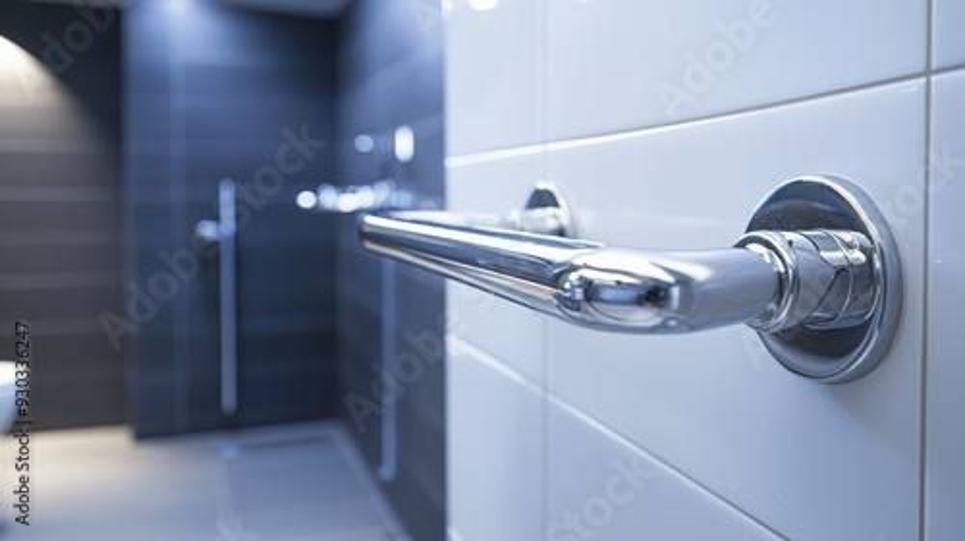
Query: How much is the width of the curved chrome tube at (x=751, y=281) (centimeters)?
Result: 3.2 cm
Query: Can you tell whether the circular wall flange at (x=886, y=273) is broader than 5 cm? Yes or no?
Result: Yes
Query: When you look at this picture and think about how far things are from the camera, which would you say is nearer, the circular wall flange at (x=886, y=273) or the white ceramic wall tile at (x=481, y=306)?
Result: The circular wall flange
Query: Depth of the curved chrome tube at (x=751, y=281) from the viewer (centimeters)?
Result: 42.4 cm
